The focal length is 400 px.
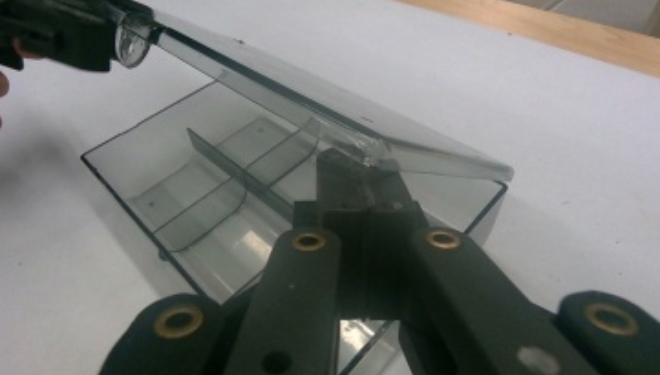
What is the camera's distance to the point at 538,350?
4.9 cm

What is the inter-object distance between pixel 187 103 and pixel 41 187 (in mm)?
120

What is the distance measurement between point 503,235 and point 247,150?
165mm

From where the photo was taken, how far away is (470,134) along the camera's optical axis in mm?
263

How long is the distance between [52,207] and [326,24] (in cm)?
28.0

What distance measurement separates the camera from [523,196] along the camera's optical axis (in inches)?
8.85

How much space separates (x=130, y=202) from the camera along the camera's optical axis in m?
0.24

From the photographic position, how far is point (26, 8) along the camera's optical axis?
0.17 metres

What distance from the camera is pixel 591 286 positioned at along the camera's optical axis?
0.613 feet

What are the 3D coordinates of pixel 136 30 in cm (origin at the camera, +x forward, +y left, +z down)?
(18.6, 9.3, -7.5)

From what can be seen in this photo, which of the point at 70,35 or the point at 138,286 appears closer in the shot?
the point at 70,35

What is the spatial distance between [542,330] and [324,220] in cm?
4.2

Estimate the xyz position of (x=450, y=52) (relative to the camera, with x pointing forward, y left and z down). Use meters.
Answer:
(0.333, -0.101, -0.114)

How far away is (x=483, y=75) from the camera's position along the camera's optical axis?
30.5 centimetres

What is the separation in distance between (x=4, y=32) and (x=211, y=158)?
0.12 metres

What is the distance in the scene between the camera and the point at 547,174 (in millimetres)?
234

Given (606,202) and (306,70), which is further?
(306,70)

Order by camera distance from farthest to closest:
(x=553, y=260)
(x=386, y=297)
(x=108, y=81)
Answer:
1. (x=108, y=81)
2. (x=553, y=260)
3. (x=386, y=297)

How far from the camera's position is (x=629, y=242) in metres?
0.20

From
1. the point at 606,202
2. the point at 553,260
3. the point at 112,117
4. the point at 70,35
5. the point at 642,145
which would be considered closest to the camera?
the point at 70,35

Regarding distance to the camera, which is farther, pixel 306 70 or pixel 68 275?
pixel 306 70

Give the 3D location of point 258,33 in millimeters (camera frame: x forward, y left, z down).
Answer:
(386, 70, -151)

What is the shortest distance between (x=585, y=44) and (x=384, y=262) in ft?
1.26
